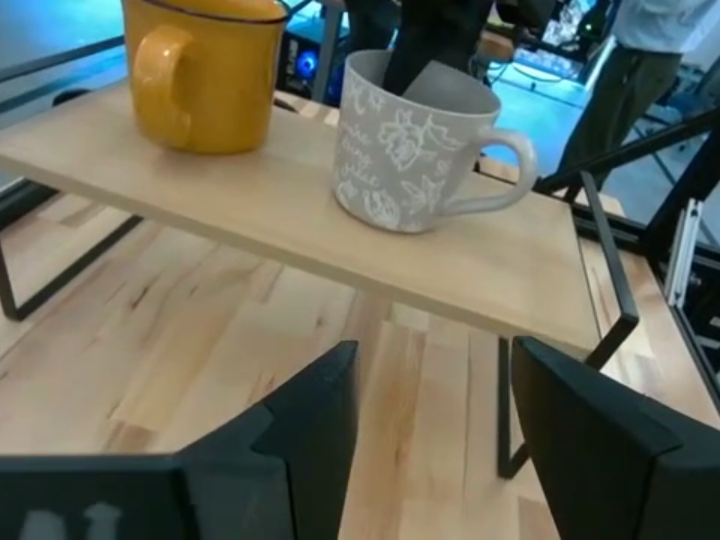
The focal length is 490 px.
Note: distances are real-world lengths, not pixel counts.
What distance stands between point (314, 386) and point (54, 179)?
0.291 meters

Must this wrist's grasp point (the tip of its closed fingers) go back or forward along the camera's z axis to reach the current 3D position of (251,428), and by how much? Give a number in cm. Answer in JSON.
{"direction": "back", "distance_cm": 4.2}

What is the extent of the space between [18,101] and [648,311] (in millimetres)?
2654

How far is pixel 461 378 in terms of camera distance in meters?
0.439

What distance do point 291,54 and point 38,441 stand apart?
2.200m

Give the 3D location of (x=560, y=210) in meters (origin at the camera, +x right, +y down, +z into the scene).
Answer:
(0.178, -0.052, 0.420)

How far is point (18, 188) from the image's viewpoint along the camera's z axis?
0.477m

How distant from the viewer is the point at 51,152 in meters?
0.312

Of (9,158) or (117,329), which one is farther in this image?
(117,329)

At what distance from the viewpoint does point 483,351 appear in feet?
1.557

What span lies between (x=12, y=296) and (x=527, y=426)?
0.399 metres

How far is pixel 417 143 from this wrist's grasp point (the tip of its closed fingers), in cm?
18.7

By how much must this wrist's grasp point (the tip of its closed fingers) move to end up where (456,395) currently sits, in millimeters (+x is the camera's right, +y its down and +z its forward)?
(69, 90, 315)

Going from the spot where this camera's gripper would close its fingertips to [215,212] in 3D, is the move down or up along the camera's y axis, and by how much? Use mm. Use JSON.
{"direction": "up", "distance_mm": 56}

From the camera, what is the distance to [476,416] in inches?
16.15

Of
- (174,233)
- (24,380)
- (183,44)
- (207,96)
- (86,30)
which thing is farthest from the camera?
(86,30)

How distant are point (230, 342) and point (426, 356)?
0.579 feet

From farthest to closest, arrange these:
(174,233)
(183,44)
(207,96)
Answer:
(174,233) > (207,96) > (183,44)

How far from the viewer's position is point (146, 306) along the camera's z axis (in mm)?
423

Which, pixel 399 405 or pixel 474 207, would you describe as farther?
pixel 399 405

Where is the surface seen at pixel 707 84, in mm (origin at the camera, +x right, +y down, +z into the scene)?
(2859, -1527, 3811)

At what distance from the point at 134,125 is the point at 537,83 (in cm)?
430.6

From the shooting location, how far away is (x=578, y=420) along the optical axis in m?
0.073

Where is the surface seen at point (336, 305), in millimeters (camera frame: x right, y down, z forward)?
(-22, 35, 479)

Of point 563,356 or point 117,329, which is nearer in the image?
point 563,356

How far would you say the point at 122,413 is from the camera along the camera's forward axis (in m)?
0.345

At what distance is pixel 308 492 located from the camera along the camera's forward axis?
0.214ft
